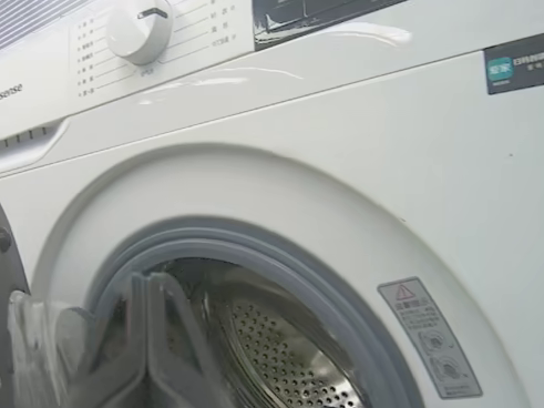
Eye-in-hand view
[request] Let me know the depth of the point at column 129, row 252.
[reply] Around 46.0 cm
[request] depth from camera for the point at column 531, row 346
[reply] Around 32.4 cm
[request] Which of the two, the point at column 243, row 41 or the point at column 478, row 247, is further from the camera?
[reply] The point at column 243, row 41
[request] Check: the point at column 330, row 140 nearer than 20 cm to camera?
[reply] No
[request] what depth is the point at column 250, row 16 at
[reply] Around 38.1 cm
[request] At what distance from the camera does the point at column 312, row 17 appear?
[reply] Around 36.3 cm
